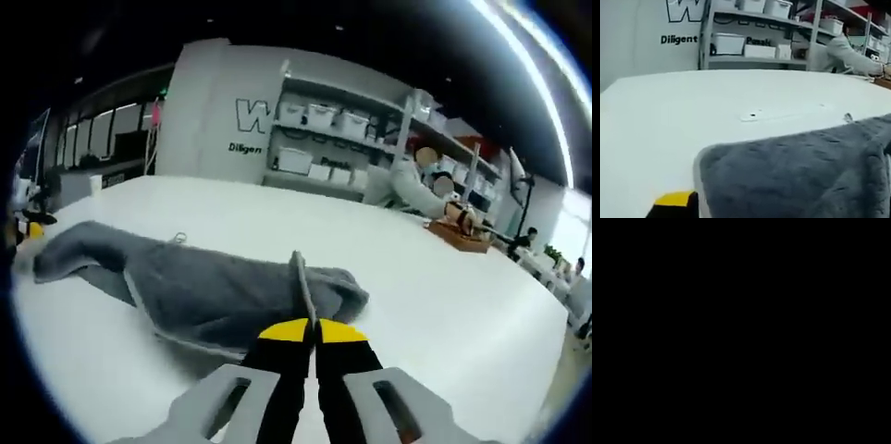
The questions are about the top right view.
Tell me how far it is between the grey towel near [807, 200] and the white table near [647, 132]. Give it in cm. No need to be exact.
Roughly 29cm in a straight line.

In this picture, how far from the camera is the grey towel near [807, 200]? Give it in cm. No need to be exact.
About 16cm.

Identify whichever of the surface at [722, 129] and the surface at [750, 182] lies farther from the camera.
The surface at [722, 129].

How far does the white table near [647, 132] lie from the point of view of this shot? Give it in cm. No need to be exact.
About 30cm from the camera.

